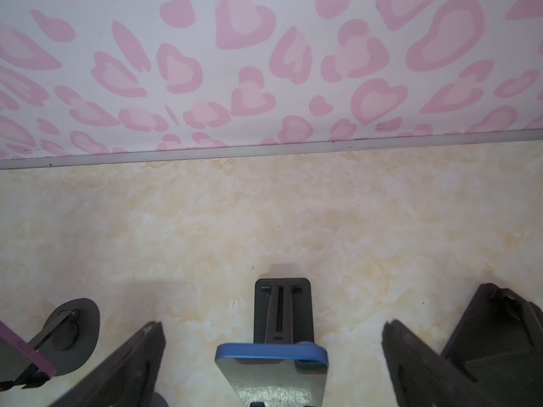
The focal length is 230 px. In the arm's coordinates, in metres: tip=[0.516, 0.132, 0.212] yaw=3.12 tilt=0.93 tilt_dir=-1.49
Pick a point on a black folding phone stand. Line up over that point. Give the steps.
Black folding phone stand: pixel (504, 363)
Spot straight below the gripper: (288, 327)
Gap right in the picture: about 0.169 m
Gap up in the picture: about -0.023 m
Picture right, in the arm's axes = (cos(yaw), sin(yaw)) = (cos(3.12), sin(3.12)) = (-1.000, 0.022)
Picture up, in the arm's axes = (-sin(yaw), cos(yaw)) = (-0.022, -1.000)
Move = gap right * picture right + gap up * picture up = 0.169 * (-1.000, 0.022) + (-0.023) * (-0.022, -1.000) = (-0.168, 0.027) m
Goal = tip + move = (0.516, 0.132) + (-0.168, 0.027) = (0.348, 0.159) m
Distance to move = sqrt((-0.168)^2 + 0.027^2) = 0.170 m
Already lined up (within 0.02 m)? 0.170 >= 0.02, so no
